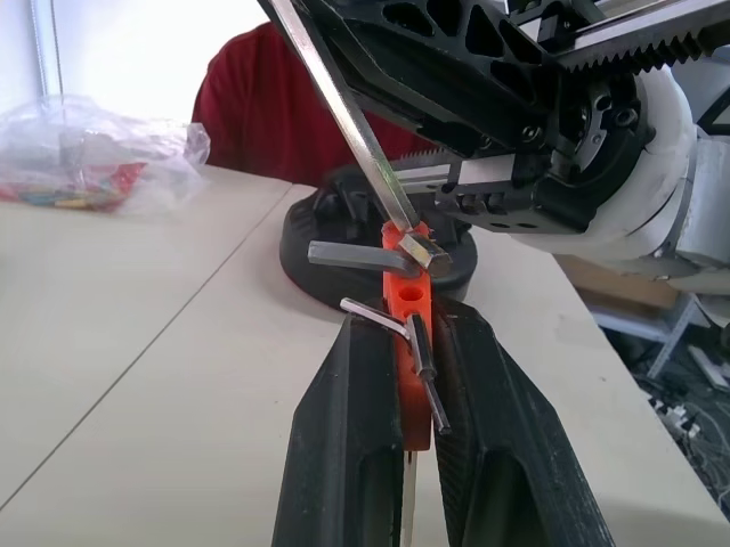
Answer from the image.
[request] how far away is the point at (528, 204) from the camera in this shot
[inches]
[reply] Approximately 4.3in
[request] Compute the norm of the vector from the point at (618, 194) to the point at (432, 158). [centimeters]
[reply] Approximately 5.4cm
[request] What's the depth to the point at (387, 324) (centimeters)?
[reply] Approximately 7.6cm
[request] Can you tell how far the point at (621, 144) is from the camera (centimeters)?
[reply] Approximately 11.3cm
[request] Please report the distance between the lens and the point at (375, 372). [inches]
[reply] Approximately 2.7in
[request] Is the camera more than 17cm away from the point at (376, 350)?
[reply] No
